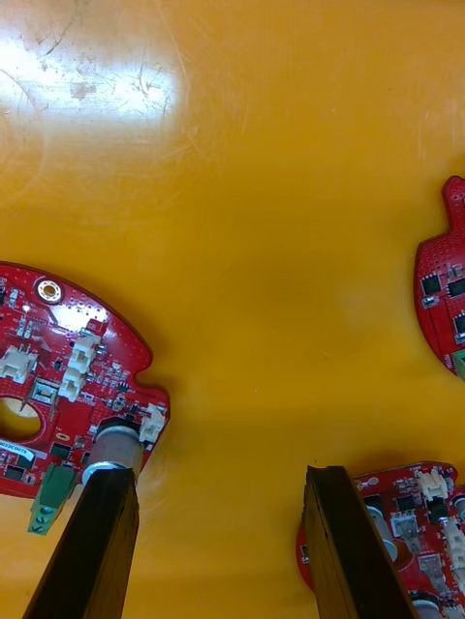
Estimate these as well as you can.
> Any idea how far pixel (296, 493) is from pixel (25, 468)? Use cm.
Looks like 10.2 centimeters.
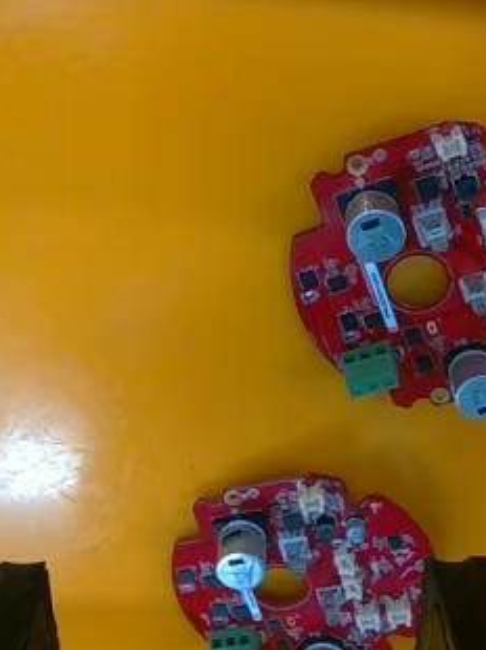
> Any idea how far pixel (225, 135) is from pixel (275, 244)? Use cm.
Looks like 3.7 centimeters.
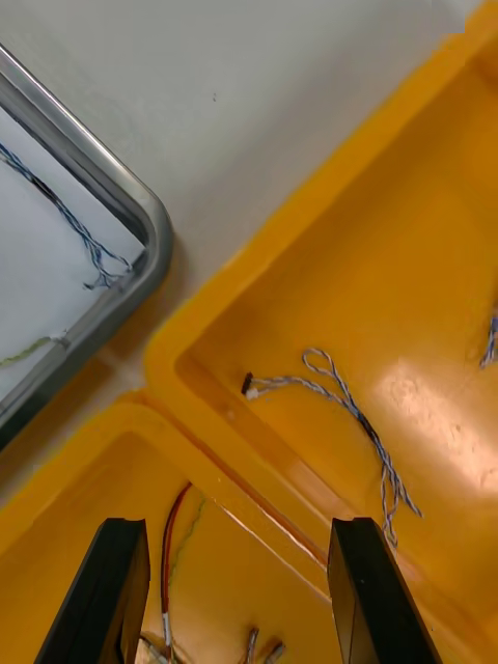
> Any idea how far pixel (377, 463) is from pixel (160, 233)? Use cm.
Looks like 20.9 centimeters.
